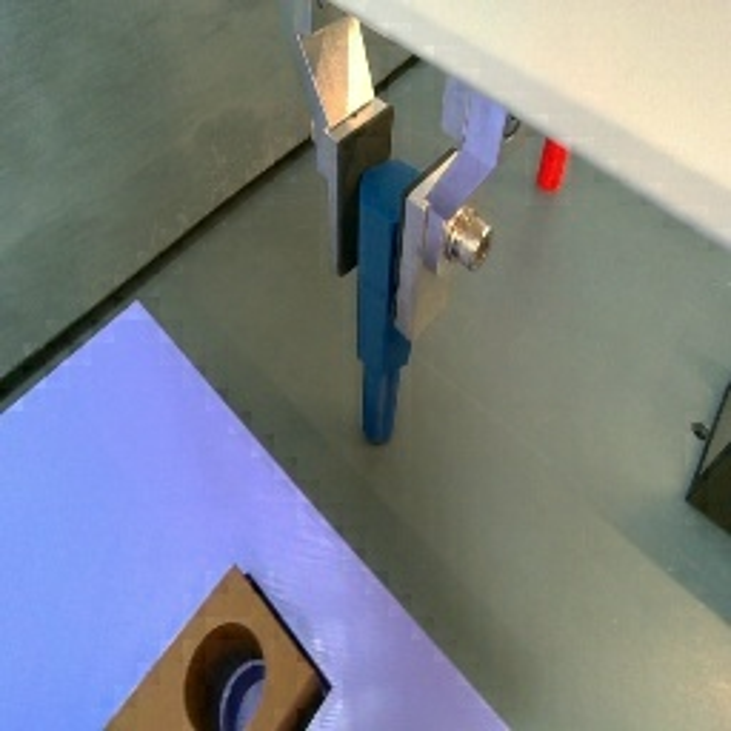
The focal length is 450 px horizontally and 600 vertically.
(1) Of point (x=412, y=375) and point (x=435, y=658), which lies nearer to the camera?
Solution: Point (x=435, y=658), I think.
(2) How far is point (x=638, y=375) from me, looking through this camera, in meters?
Solution: About 0.220 m.
(3) At what distance from the camera does point (x=195, y=563) appear, in meters?
Solution: 0.129 m or so.
(4) How much farther from the camera is point (x=489, y=304) than point (x=89, y=372), in meters?
Solution: 0.083 m farther.
(5) What's the distance to point (x=344, y=187) from the camera position, in meters?
Solution: 0.137 m, roughly.
(6) how far point (x=412, y=375) from point (x=638, y=375)
Answer in meters.
Solution: About 0.112 m, straight-line.
